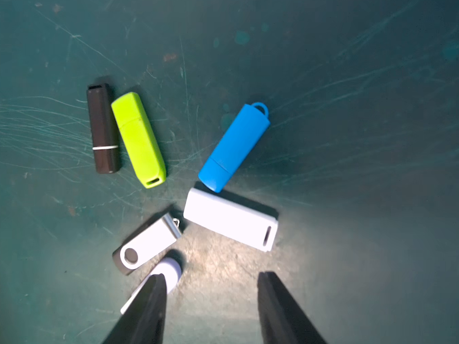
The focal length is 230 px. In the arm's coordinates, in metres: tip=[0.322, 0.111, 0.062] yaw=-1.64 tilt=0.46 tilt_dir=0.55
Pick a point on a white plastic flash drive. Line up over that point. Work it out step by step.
White plastic flash drive: pixel (228, 218)
Where the gripper would land: (229, 241)
Offset right in the image ≈ -0.001 m
Offset up in the image ≈ 0.014 m
Image right, in the arm's axes = (cos(yaw), sin(yaw)) = (cos(-1.64), sin(-1.64)) = (-0.069, -0.998)
Image up, in the arm's axes = (-sin(yaw), cos(yaw)) = (0.998, -0.069)
Move = offset right × image right + offset up × image up = -0.001 × (-0.069, -0.998) + 0.014 × (0.998, -0.069) = (0.014, 0.000) m
Target = tip + move = (0.322, 0.111) + (0.014, 0.000) = (0.336, 0.111) m
Length of the move = √(0.014² + 0.000²) = 0.014 m
Already lined up (within 0.02 m)? 0.014 < 0.02, so yes
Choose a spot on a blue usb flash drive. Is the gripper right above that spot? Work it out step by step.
Blue usb flash drive: pixel (250, 123)
Where the gripper would land: (229, 241)
Offset right in the image ≈ 0.012 m
Offset up in the image ≈ 0.068 m
Image right, in the arm's axes = (cos(yaw), sin(yaw)) = (cos(-1.64), sin(-1.64)) = (-0.069, -0.998)
Image up, in the arm's axes = (-sin(yaw), cos(yaw)) = (0.998, -0.069)
Move = offset right × image right + offset up × image up = 0.012 × (-0.069, -0.998) + 0.068 × (0.998, -0.069) = (0.067, -0.017) m
Target = tip + move = (0.322, 0.111) + (0.067, -0.017) = (0.389, 0.094) m
Length of the move = √(0.067² + (-0.017)²) = 0.069 m
Lined up (within 0.02 m)? 0.069 ≥ 0.02, so no
